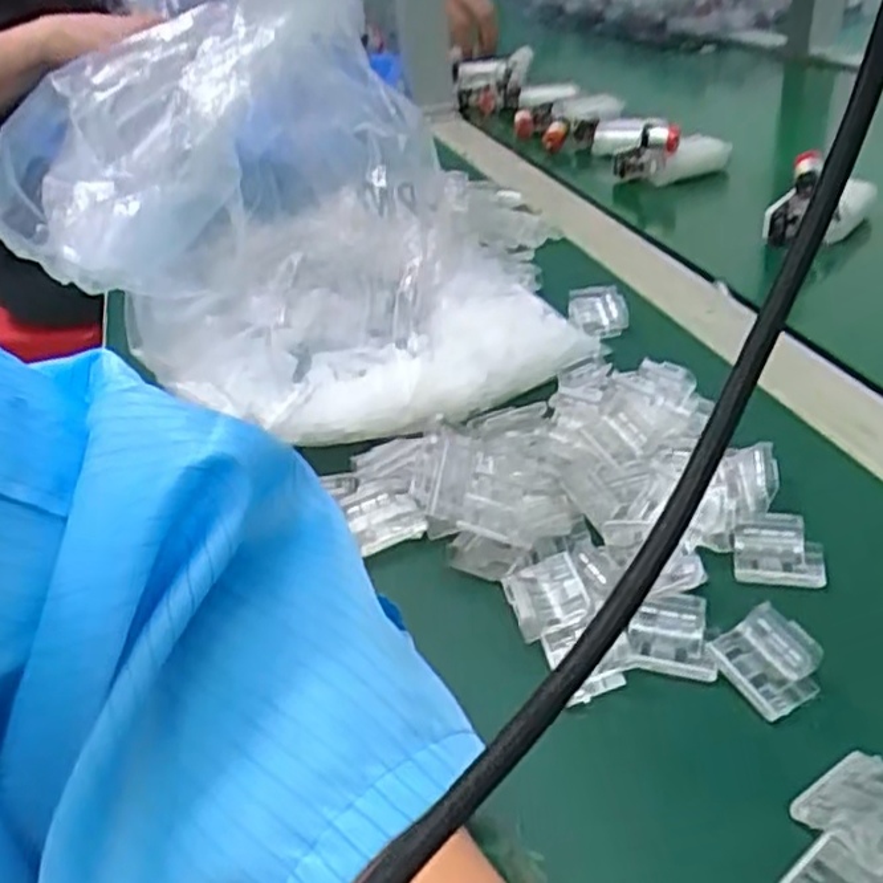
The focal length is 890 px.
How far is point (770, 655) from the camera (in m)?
0.260
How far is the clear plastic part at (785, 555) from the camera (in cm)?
30.7
